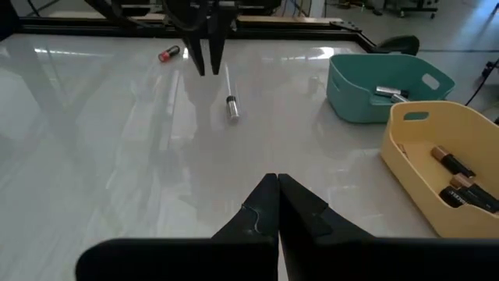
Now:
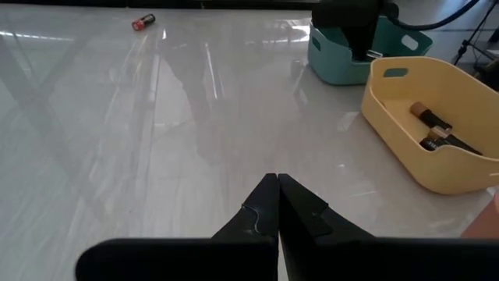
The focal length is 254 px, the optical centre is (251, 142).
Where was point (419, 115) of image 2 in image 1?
[440, 160]
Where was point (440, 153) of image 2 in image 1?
[462, 211]
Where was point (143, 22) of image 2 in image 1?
[168, 53]
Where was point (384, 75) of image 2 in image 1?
[404, 118]
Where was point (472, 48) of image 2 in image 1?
[497, 71]
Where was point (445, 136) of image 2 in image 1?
[469, 185]
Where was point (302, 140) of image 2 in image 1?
[319, 181]
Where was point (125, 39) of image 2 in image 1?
[152, 66]
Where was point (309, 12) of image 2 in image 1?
[329, 42]
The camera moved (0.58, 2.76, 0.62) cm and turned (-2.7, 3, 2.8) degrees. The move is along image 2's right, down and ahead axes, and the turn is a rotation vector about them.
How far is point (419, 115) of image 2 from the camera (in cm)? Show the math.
In image 1: (440, 160)
Lens distortion: small
Corrected for the turn = (440, 160) rotated by (2.7, -3, -2.8) degrees = (420, 139)
Shift in y = 139 − 115 = 24 px
Pixels from centre = 139 − 142 = -3 px
Depth = (focal length × move down − pixels from centre × move ahead) ÷ shift = (254 × 2.76 − (-3) × 0.62) ÷ 24 = (701.04 − (-1.86)) ÷ 24 = 702.9 ÷ 24 = 29.3 cm
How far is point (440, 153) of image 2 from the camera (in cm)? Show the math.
In image 1: (462, 211)
Lens distortion: small
Corrected for the turn = (462, 211) rotated by (2.7, -3, -2.8) degrees = (441, 186)
Shift in y = 186 − 153 = 33 px
Pixels from centre = 186 − 142 = 44 px
Depth = (focal length × move down − pixels from centre × move ahead) ÷ shift = (254 × 2.76 − 44 × 0.62) ÷ 33 = (701.04 − 27.28) ÷ 33 = 673.76 ÷ 33 = 20.4 cm
